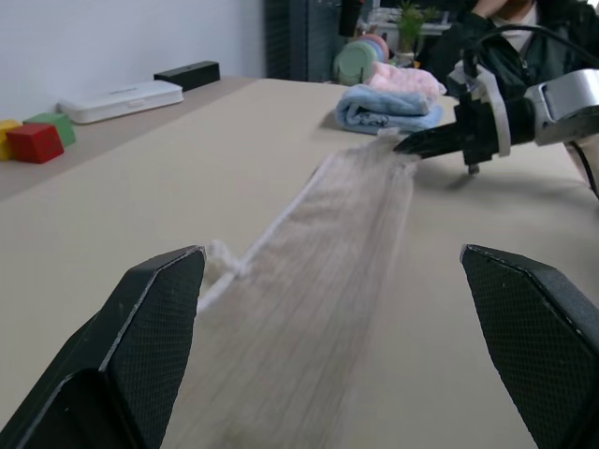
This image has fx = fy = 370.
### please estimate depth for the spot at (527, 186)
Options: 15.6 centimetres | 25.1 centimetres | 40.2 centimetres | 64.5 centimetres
40.2 centimetres

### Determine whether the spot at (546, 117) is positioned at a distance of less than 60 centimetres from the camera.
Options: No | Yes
Yes

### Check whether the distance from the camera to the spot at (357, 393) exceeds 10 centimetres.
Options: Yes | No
Yes

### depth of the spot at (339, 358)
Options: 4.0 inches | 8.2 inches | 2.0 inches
8.2 inches

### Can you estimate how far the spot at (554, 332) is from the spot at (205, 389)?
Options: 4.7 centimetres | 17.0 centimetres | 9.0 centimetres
17.0 centimetres

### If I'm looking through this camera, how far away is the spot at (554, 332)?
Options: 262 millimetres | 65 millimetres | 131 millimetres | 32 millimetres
65 millimetres

